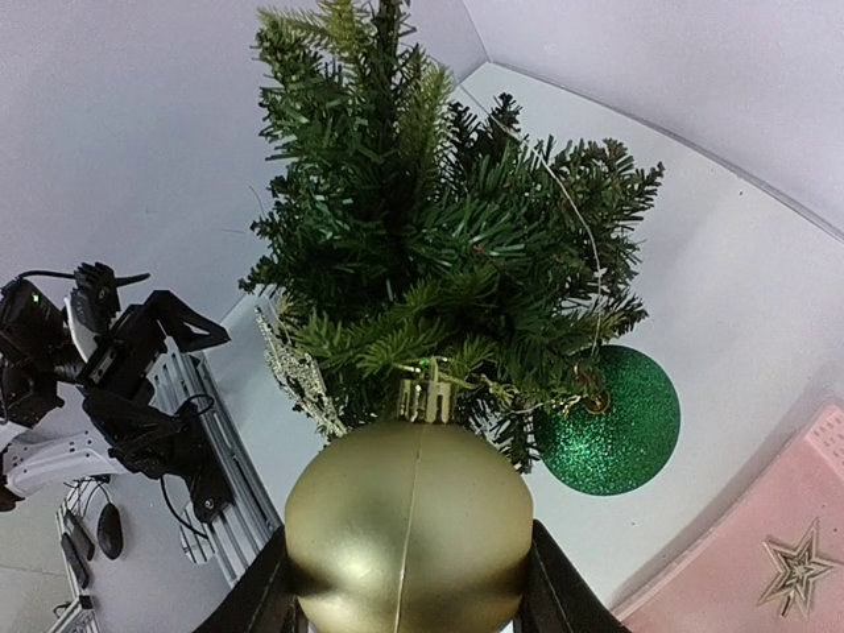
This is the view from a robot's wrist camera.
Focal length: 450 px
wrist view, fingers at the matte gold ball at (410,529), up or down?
Up

